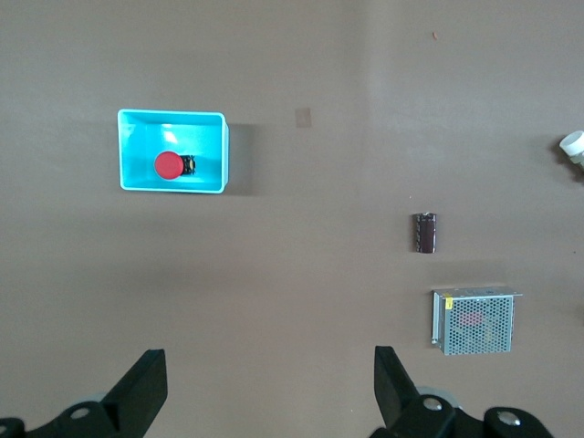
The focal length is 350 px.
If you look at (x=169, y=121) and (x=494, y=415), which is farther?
(x=169, y=121)

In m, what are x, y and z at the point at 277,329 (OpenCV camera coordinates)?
(-0.029, 0.181, 0.599)

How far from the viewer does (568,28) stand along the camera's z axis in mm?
528

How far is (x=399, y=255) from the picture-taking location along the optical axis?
580mm

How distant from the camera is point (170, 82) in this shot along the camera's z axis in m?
0.536

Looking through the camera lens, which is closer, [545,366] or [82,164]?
[82,164]

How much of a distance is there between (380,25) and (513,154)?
0.290m

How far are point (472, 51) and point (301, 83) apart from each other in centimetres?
26.3

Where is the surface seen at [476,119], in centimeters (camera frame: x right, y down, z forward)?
(28.3, -16.2, 54.7)

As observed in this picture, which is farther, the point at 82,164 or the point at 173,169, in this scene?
the point at 82,164

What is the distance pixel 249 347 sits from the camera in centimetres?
60.3

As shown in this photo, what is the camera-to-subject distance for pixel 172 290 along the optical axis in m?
0.587

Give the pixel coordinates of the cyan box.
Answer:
(219, 154)

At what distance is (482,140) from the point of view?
21.73 inches

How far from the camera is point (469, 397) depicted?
24.44 inches

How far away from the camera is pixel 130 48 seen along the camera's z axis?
1.732 ft

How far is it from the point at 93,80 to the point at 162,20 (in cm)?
14.0

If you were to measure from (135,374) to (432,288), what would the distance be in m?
0.549
